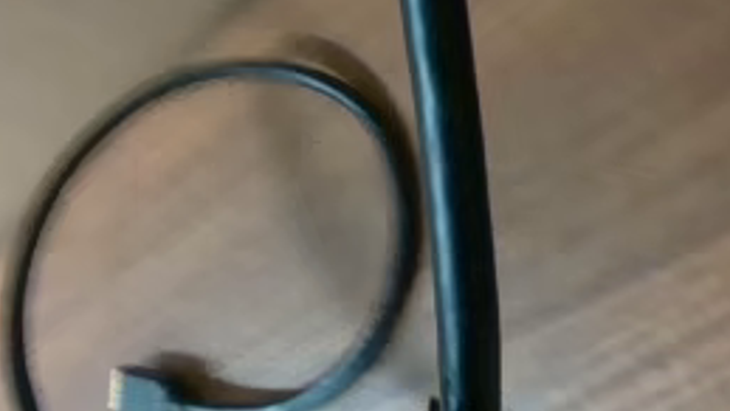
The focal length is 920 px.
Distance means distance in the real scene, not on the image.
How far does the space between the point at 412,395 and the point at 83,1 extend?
13.7cm

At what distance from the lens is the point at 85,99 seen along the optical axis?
29.2 cm

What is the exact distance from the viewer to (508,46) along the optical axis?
8.34 inches

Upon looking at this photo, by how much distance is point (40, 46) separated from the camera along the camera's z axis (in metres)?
0.264

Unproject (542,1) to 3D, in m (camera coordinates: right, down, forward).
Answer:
(0.042, -0.048, 0.207)

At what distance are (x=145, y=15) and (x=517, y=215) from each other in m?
0.127

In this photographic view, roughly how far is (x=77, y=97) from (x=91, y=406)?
9.4 cm

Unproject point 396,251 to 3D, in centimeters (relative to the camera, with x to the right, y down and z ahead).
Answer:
(0.9, 1.1, 22.7)

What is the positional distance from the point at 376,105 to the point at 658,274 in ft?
0.282

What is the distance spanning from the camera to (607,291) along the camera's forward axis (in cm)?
19.2

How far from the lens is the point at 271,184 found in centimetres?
25.5

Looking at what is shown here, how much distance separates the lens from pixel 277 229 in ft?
0.828

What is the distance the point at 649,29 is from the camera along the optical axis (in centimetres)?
19.0

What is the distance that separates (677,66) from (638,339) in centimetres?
5.8

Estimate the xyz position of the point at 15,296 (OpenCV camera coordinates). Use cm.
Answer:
(-11.5, 3.0, 32.4)

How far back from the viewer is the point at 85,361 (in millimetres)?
298

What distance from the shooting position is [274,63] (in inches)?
10.11
